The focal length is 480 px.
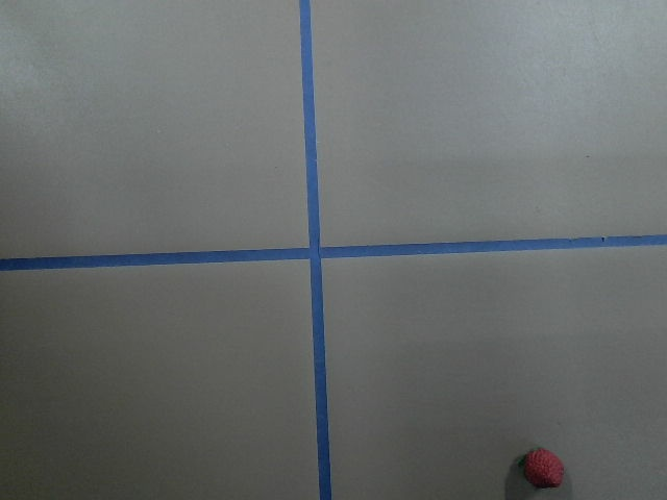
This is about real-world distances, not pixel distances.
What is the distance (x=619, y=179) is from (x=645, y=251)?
71mm

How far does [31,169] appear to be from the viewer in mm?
422

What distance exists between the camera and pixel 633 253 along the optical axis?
1.459ft

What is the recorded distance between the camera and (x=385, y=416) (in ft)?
1.364

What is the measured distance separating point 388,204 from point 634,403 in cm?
28.2

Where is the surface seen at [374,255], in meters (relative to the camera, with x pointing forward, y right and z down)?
(0.431, 0.036, 0.003)

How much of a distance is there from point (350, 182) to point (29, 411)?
333 millimetres

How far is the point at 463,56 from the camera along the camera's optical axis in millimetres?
456

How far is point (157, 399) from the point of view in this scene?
40.7 cm

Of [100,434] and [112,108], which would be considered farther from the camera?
[112,108]

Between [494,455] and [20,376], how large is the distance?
16.02 inches

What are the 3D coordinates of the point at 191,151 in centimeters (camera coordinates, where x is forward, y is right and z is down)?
(43.1, -12.7, -9.0)

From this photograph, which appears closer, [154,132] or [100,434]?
[100,434]

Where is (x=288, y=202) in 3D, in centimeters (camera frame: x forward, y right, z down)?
(43.1, -4.1, -4.5)

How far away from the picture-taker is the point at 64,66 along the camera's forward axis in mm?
433

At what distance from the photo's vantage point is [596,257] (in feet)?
1.452

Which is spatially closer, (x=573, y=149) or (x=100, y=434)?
(x=100, y=434)

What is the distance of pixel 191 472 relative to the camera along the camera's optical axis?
402mm

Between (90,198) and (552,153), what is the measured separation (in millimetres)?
419

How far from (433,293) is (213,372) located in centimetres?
20.2

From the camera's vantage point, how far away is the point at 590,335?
1.425ft
